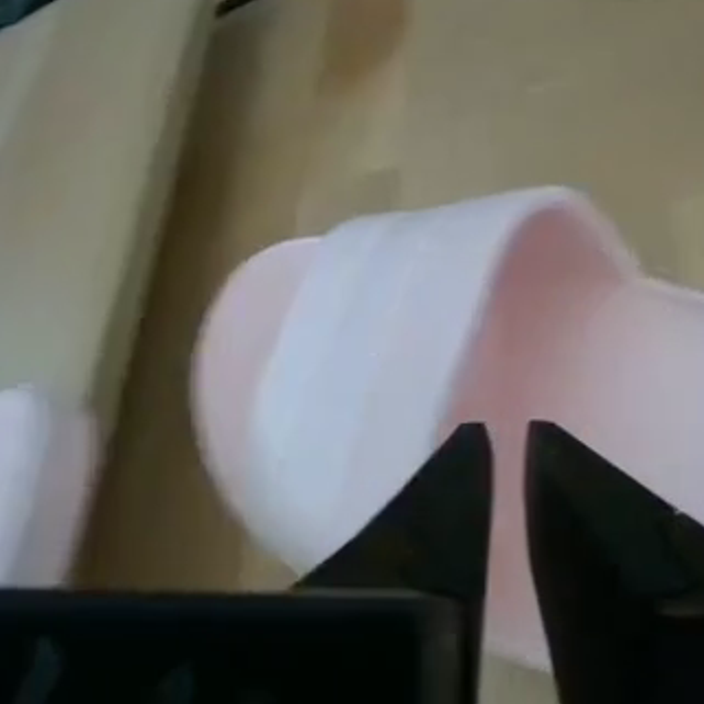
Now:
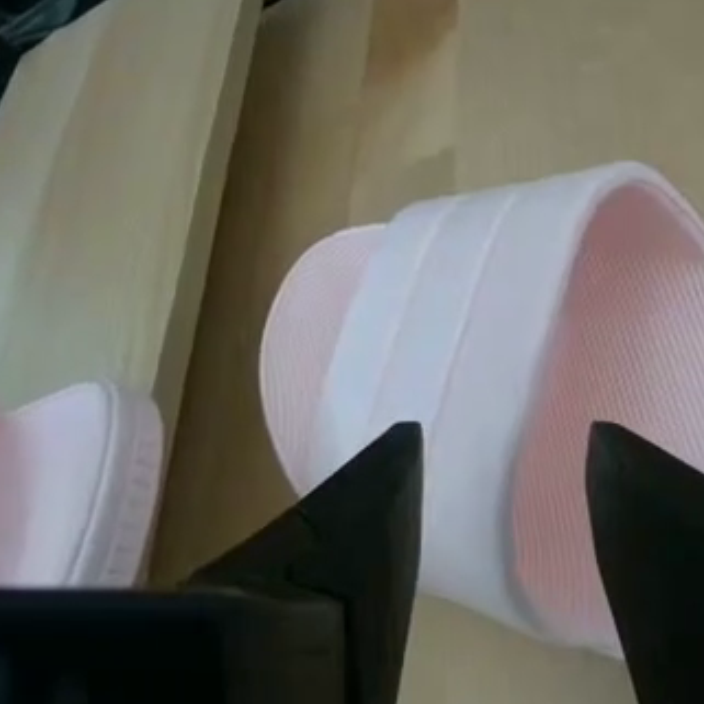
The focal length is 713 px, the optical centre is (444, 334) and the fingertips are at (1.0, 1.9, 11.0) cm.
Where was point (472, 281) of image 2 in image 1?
[400, 296]
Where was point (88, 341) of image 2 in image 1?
[22, 346]
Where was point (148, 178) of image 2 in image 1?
[89, 186]
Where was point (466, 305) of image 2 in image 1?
[392, 320]
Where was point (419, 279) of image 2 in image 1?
[350, 293]
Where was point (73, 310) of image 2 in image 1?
[8, 315]
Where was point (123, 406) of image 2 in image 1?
[51, 414]
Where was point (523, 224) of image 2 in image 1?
[451, 242]
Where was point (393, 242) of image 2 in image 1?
[328, 255]
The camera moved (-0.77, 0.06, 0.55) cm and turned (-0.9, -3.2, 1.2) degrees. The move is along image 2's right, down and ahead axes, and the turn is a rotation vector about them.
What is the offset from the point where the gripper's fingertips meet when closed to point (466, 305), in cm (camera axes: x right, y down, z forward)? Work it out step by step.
Same point in image 1: (392, 320)
Lens distortion: small
Corrected for the turn = (392, 320) rotated by (0.9, 3.2, -1.2) degrees = (431, 310)
Disparity in x = 431 - 466 = -35 px
Pixels from centre = 431 - 444 = -13 px
Depth = (focal length × move right - pixels from centre × move ahead) / disparity = (713 × (-0.77) - (-13) × 0.55) / (-35) = (-549.01 - (-7.15)) / (-35) = -541.86 / (-35) = 15.5 cm
Right of the camera = (x - centre x) × depth / focal length = (466 - 444) × 15.5 / 713 = 0.5 cm
Down from the camera = (y - centre y) × depth / focal length = (305 - 334) × 15.5 / 713 = -0.6 cm
Offset = (right, down, depth) - fingertips = (0.5, -0.6, 15.5) - (1.0, 1.9, 11.0) = (-0.5, -2.5, 4.5) cm
Is that point where the fingertips would close? no
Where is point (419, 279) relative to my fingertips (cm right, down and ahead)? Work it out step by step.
Same point in image 1: (350, 293)
Lens distortion: small
Corrected for the turn = (350, 293) rotated by (0.9, 3.2, -1.2) degrees = (389, 284)
Disparity in x = 389 - 419 = -30 px
Pixels from centre = 389 - 444 = -55 px
Depth = (focal length × move right - pixels from centre × move ahead) / disparity = (713 × (-0.77) - (-55) × 0.55) / (-30) = (-549.01 - (-30.25)) / (-30) = -518.76 / (-30) = 17.3 cm
Right of the camera = (x - centre x) × depth / focal length = (419 - 444) × 17.3 / 713 = -0.6 cm
Down from the camera = (y - centre y) × depth / focal length = (279 - 334) × 17.3 / 713 = -1.3 cm
Offset = (right, down, depth) - fingertips = (-0.6, -1.3, 17.3) - (1.0, 1.9, 11.0) = (-1.6, -3.2, 6.3) cm
Is that point where the fingertips would close? no
